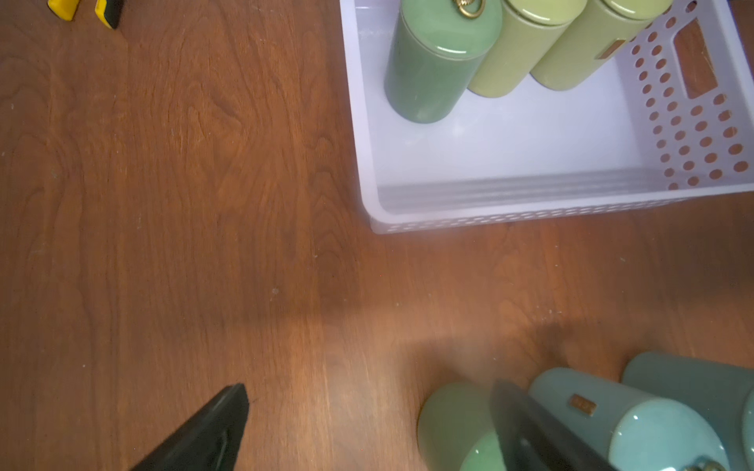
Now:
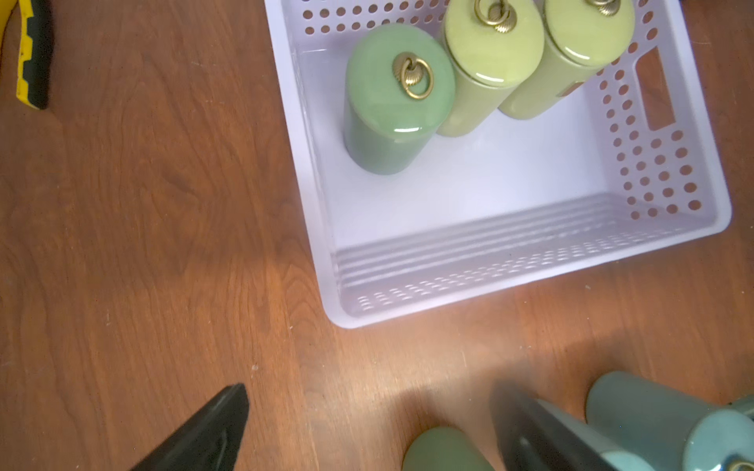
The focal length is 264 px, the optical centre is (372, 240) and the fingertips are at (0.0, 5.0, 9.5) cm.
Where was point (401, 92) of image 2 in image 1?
[454, 9]
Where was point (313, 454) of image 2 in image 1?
[325, 392]
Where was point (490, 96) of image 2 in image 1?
[532, 46]
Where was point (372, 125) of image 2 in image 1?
[422, 41]
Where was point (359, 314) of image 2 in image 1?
[396, 213]
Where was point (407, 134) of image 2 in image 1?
[454, 55]
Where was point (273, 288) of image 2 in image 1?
[302, 216]
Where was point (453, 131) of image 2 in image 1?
[488, 91]
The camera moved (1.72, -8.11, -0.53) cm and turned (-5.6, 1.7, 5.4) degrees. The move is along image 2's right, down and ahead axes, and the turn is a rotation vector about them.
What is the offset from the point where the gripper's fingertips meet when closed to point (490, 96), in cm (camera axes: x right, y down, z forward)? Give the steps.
In image 1: (532, 46)
Lens distortion: small
Without the rotation = (532, 46) rotated by (5.6, -1.7, -5.4) degrees = (513, -8)
Disparity in y = -8 - 96 = -104 px
Pixels from centre = -8 - 240 = -248 px
Depth = (focal length * move down - pixels from centre * move ahead) / disparity = (264 * (-8.11) - (-248) * (-0.53)) / (-104) = (-2141.04 - 131.44) / (-104) = -2272.48 / (-104) = 21.9 cm
Right of the camera ~ 9.8 cm
Down from the camera ~ -11.2 cm
Offset = (right, down, depth) - fingertips = (9.8, -11.2, 21.9) - (0.0, 5.0, 9.5) = (9.8, -16.2, 12.4) cm
Between the fingers? no
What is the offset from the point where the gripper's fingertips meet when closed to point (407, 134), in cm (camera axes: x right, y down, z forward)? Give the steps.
In image 1: (454, 55)
Lens distortion: small
Without the rotation = (454, 55) rotated by (5.6, -1.7, -5.4) degrees = (431, 8)
Disparity in y = 8 - 134 = -126 px
Pixels from centre = 8 - 240 = -232 px
Depth = (focal length * move down - pixels from centre * move ahead) / disparity = (264 * (-8.11) - (-232) * (-0.53)) / (-126) = (-2141.04 - 122.96) / (-126) = -2264 / (-126) = 18.0 cm
Right of the camera ~ 2.4 cm
Down from the camera ~ -6.7 cm
Offset = (right, down, depth) - fingertips = (2.4, -6.7, 18.0) - (0.0, 5.0, 9.5) = (2.4, -11.7, 8.5) cm
Between the fingers? no
